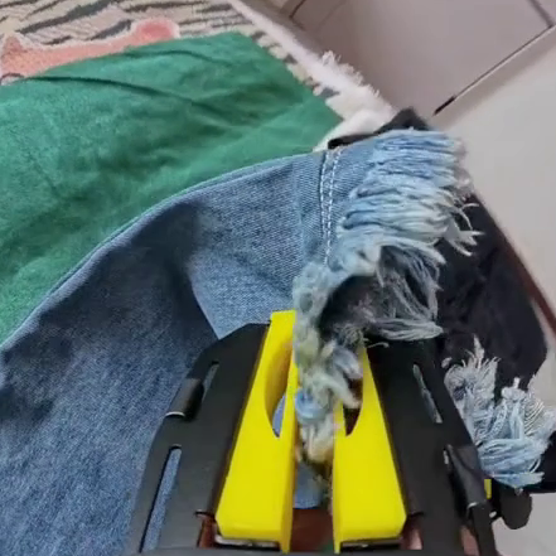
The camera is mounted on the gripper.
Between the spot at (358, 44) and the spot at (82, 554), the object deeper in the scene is the spot at (358, 44).
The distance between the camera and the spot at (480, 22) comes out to 165.8 centimeters.
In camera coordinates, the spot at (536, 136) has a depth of 188.9 centimeters.
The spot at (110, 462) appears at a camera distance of 22.9 centimeters.
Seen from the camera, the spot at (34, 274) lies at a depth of 26.3 centimeters.
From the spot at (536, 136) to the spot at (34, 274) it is 268.9 centimeters.
